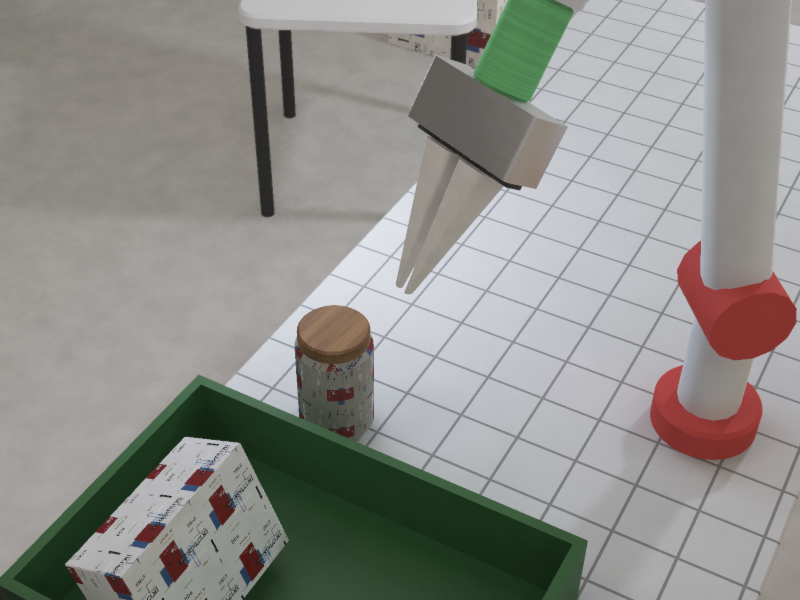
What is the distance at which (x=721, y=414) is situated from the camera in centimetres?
108.9

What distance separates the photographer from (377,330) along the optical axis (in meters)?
1.233

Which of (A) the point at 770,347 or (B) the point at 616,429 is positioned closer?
(A) the point at 770,347

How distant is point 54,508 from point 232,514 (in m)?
1.025

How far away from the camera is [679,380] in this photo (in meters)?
1.132

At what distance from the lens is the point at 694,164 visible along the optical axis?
1470mm

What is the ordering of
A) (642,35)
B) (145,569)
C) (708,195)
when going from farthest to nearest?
(642,35), (708,195), (145,569)

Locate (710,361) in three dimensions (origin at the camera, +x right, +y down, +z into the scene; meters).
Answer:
(0.276, 0.055, 1.051)

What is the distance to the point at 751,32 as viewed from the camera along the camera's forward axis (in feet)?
2.709

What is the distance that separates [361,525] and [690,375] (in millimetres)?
328

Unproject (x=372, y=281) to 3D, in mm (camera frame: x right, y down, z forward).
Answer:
(-30, -20, 1293)

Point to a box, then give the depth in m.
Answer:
[185,531], 0.898 m

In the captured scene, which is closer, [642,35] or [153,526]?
[153,526]

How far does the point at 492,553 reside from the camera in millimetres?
995

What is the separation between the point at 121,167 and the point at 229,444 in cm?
174.1

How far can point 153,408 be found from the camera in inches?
79.92

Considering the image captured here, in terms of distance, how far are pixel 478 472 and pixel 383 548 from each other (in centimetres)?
12.4

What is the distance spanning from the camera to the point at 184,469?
3.080 ft
